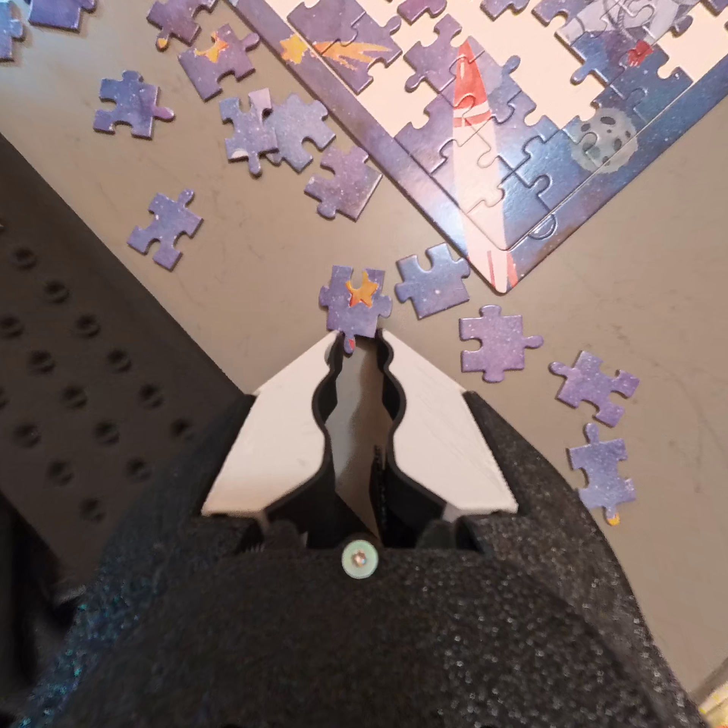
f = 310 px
Question: Is the distance from the camera to pixel column 690, row 162 smaller than the distance from the camera to pixel column 637, row 718? Answer in JSON.
Answer: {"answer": false}

Question: What depth does the camera see pixel column 656, row 114 at? (in cm) Answer in JSON.
Answer: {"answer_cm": 15.1}

Question: Report the depth value at pixel column 409, row 159. (in cm) Answer in JSON.
Answer: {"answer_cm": 15.5}

Question: How much distance separates the camera from pixel column 487, row 204? (in cm) Answer in JSON.
Answer: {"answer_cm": 15.4}

Question: Estimate the distance between the camera and pixel column 507, row 189. (in cm) Answer in JSON.
Answer: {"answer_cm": 15.3}

Question: please estimate depth for pixel column 595, row 9
(in cm) Answer in JSON.
Answer: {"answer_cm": 15.2}

